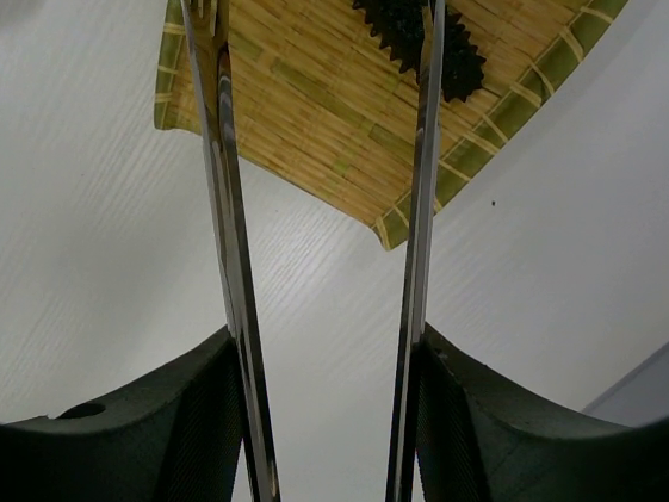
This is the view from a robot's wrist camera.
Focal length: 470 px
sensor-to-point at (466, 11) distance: 20 centimetres
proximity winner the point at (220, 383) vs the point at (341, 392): The point at (220, 383)
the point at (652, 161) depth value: 24 centimetres
